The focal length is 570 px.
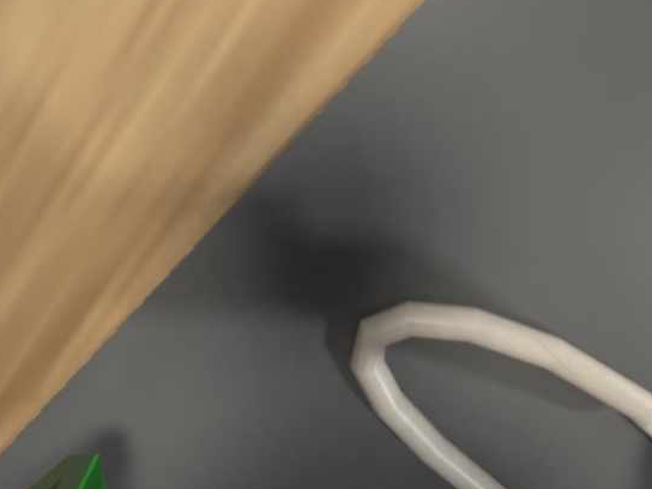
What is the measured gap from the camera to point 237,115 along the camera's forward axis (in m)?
0.088

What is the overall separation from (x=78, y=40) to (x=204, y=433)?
7.1cm

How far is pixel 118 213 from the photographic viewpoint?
94 millimetres

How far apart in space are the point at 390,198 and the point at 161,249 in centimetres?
3.9

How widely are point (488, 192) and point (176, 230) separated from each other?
51 millimetres

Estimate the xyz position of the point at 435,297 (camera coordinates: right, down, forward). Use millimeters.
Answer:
(19, 9, 98)

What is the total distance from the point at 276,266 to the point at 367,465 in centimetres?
4.5

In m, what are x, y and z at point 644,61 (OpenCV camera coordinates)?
(0.047, -0.027, 0.083)

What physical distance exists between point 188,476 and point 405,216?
6.7 centimetres

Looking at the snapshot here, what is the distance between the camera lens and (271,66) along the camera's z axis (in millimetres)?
85

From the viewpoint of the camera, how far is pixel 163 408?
107 millimetres

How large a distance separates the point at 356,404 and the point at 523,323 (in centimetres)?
3.3

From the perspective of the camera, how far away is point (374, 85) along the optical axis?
85 mm

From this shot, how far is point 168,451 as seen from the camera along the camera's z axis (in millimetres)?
111

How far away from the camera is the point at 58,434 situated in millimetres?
110

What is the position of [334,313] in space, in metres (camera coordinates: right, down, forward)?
(0.002, 0.012, 0.099)

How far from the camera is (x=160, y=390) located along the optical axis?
0.348 feet

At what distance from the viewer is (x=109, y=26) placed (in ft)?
0.274
